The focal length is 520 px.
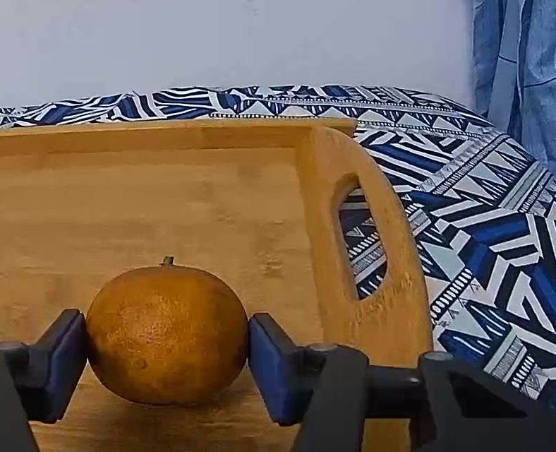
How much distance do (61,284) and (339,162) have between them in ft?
0.50

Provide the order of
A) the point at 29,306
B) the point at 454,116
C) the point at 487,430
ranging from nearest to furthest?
the point at 487,430 < the point at 29,306 < the point at 454,116

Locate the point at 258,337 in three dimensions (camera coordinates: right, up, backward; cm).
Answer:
(-0.4, -2.7, -12.9)

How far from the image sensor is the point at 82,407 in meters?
0.17

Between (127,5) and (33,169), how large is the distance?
0.24 meters

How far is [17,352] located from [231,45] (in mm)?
466

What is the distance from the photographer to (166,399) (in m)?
0.13

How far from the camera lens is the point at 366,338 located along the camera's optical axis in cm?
18.9

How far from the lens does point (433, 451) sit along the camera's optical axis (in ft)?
0.21

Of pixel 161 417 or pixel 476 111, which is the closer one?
pixel 161 417

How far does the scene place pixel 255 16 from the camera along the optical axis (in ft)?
1.64

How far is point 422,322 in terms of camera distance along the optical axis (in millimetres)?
175

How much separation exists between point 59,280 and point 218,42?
0.35 metres

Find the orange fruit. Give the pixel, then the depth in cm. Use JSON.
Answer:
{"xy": [166, 332], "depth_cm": 12.5}

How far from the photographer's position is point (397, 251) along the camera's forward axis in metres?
0.20

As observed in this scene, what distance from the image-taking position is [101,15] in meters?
0.47

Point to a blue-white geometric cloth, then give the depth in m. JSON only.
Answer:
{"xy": [526, 296], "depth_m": 0.251}

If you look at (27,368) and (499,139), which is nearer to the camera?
(27,368)

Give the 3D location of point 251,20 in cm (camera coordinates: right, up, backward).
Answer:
(-2.1, 20.4, -50.0)
